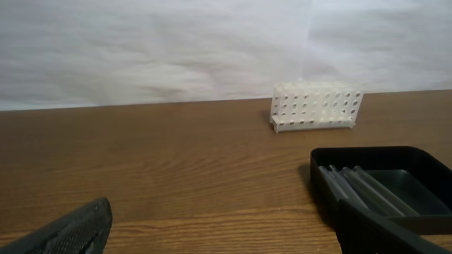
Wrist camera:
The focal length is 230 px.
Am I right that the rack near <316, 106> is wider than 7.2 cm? Yes.
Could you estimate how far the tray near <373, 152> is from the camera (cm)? The z-distance from the camera to the tray near <373, 152> is 36.1 cm.
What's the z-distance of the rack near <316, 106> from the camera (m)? The rack near <316, 106> is at a depth of 0.467 m.
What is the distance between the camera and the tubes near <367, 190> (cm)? The tubes near <367, 190> sits 33.5 cm from the camera.
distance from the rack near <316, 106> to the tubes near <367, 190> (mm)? The distance from the rack near <316, 106> to the tubes near <367, 190> is 190 mm.
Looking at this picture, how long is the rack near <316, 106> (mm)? Physically, the rack near <316, 106> is about 186 mm in length.
